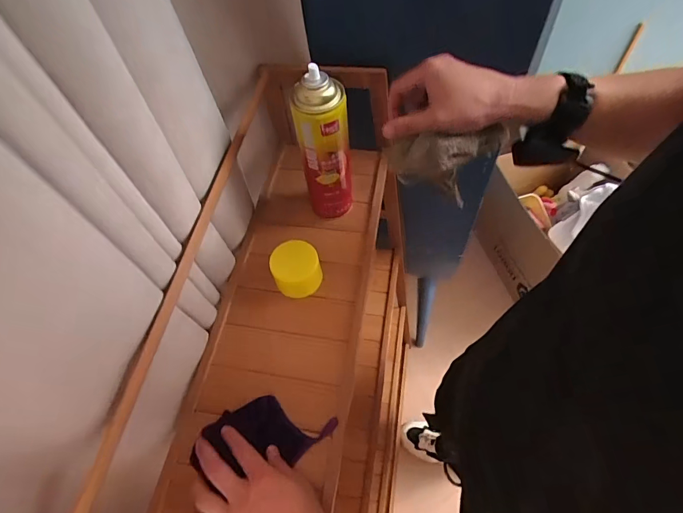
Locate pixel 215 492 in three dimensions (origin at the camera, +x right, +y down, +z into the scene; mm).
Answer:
(-133, 250, 428)

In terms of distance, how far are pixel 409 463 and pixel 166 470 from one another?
1111 millimetres

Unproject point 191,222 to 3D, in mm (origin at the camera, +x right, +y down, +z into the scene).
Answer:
(-176, -40, 473)

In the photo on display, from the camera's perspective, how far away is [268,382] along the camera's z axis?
0.528m

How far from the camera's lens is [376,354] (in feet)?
2.880

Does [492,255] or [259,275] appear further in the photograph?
[492,255]

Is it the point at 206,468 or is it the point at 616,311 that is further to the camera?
the point at 206,468

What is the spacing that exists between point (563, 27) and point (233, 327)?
4.843 ft

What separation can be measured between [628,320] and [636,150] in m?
0.241

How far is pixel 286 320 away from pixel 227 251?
141mm

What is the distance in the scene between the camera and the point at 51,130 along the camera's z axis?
24.3 cm

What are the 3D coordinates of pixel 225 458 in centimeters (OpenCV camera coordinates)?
(-12.7, 22.1, 44.2)

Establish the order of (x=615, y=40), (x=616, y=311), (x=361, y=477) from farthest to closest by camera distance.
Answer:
(x=615, y=40), (x=361, y=477), (x=616, y=311)

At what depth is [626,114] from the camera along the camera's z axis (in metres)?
0.428

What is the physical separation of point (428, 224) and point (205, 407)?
23.01 inches

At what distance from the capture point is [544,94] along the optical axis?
0.425 metres

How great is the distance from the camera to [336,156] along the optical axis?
0.540 metres

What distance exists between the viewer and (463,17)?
1.401 ft

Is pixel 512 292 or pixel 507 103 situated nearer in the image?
pixel 507 103

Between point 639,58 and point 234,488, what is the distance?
74.44 inches

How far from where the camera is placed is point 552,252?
1693 millimetres

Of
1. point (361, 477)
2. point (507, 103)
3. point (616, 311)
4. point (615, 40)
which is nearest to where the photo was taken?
point (616, 311)

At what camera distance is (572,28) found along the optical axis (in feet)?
4.483
